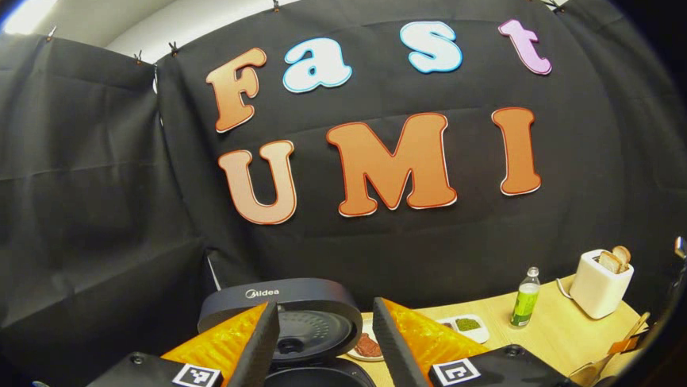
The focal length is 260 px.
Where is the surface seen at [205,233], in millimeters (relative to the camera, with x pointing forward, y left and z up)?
(976, 599, -198)

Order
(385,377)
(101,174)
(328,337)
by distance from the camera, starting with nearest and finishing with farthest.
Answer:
1. (328,337)
2. (385,377)
3. (101,174)

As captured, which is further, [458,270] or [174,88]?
[174,88]

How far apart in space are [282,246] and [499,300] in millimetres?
794

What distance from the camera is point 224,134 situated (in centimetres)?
88.0

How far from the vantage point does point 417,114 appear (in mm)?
689

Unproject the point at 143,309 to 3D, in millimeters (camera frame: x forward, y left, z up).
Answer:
(555, 651, -441)

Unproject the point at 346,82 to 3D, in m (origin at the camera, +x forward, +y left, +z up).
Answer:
(0.733, -0.016, 0.400)

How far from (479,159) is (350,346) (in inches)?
25.52

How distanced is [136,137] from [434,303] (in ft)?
4.402

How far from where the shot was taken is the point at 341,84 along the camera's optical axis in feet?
2.421

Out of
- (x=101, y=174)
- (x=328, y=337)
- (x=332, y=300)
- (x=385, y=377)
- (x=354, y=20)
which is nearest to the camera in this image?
(x=332, y=300)

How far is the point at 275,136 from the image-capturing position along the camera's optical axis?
822mm

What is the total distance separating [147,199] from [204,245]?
35.9 cm

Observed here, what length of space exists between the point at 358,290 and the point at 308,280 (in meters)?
0.621

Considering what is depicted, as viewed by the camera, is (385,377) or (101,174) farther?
(101,174)

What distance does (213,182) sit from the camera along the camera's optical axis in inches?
37.44

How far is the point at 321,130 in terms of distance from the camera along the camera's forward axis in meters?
0.771

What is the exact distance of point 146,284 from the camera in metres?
0.606

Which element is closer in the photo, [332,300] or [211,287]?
[332,300]

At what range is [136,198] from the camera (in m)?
0.683

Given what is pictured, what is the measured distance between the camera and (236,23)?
31.08 inches

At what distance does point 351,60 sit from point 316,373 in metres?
0.933
